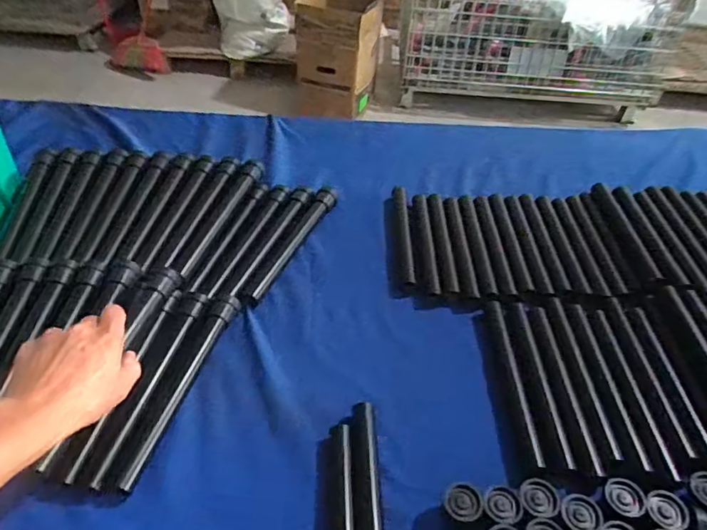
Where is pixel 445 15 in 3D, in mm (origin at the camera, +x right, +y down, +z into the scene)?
(363, -990, 2051)

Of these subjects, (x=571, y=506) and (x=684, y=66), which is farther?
(x=684, y=66)

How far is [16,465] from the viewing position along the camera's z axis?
384mm

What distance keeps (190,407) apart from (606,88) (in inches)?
85.63

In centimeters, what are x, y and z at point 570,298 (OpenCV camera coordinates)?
(27.5, 4.3, 65.6)

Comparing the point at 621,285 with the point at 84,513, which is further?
the point at 621,285

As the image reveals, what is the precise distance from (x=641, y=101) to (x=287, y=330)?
209.8 centimetres

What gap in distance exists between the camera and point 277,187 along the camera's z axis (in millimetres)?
806

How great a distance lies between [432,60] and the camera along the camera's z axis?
2.168 meters

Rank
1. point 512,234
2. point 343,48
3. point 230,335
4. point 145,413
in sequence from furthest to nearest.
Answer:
point 343,48
point 512,234
point 230,335
point 145,413

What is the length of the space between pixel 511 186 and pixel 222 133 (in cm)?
52.7

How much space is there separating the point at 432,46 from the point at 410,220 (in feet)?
5.258

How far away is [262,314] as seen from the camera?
65.0 cm

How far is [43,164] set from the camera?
78.5cm

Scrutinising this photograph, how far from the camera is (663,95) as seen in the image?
7.217 ft

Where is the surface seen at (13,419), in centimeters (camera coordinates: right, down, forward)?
(-25.7, 11.7, 39.2)

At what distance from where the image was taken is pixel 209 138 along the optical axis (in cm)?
94.3

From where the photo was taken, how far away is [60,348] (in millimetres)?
449

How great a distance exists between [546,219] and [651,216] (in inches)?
5.64

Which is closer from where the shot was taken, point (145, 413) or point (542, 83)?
point (145, 413)

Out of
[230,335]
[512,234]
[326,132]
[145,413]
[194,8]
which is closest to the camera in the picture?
[145,413]

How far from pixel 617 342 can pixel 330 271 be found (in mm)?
371

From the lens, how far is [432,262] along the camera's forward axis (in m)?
0.721
